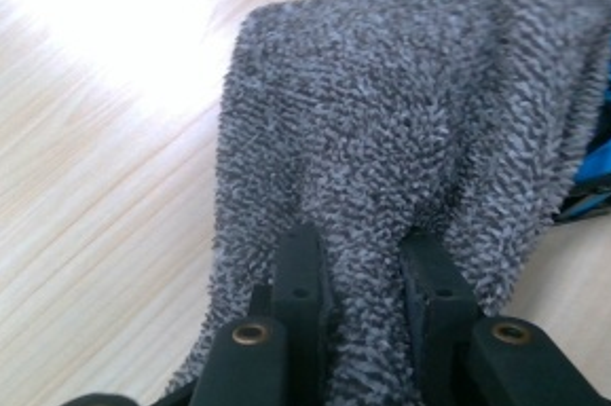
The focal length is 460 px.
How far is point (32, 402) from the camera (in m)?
0.160
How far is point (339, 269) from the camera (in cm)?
9.5
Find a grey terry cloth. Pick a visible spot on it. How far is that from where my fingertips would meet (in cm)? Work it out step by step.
Where the fingertips would meet: pixel (348, 263), depth ~ 11.4 cm
Grey terry cloth: pixel (413, 100), depth ~ 10.2 cm
Ahead = object depth - fingertip depth = 10.2 - 11.4 = -1.2 cm
Right of the fingertips ~ 1.4 cm
Down from the fingertips ~ -3.7 cm
Distance = sqrt(ahead**2 + right**2 + down**2) = sqrt((-1.2)**2 + 1.4**2 + (-3.7)**2) = 4.1 cm
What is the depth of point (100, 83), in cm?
22.5
